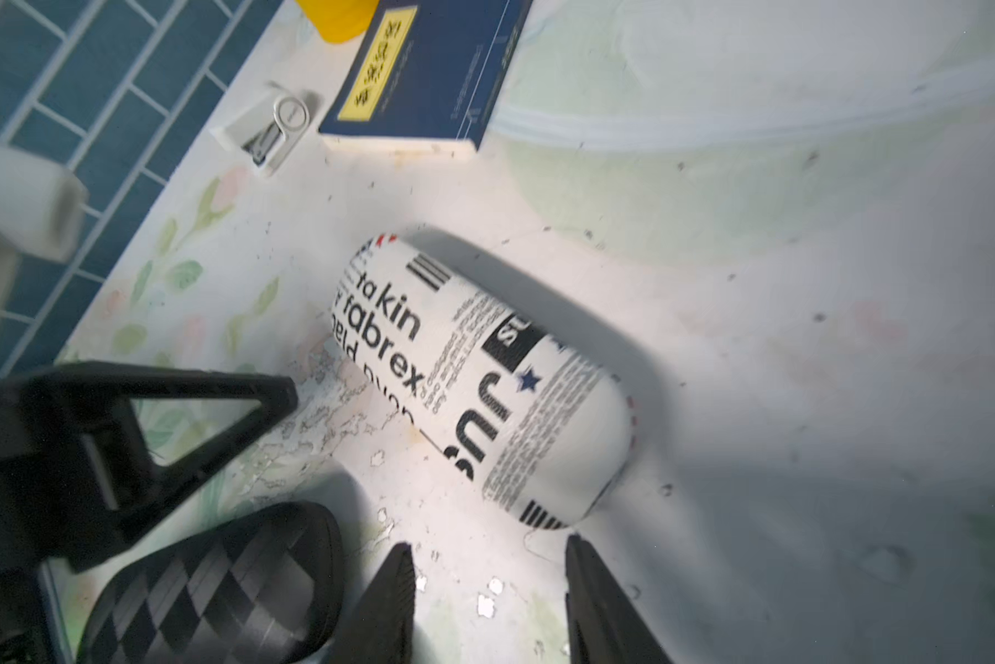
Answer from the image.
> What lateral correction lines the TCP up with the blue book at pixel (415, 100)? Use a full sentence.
The arm's lateral step to align the jaws with the blue book at pixel (415, 100) is 50 mm left.
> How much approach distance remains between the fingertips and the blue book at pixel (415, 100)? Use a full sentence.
Moving straight along its axis, the tool tip reaches the level of the blue book at pixel (415, 100) after 221 mm.
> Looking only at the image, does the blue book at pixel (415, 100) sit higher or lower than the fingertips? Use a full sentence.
The blue book at pixel (415, 100) is higher in the image.
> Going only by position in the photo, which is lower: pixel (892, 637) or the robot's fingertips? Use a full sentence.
Pixel (892, 637) is lower in the photo.
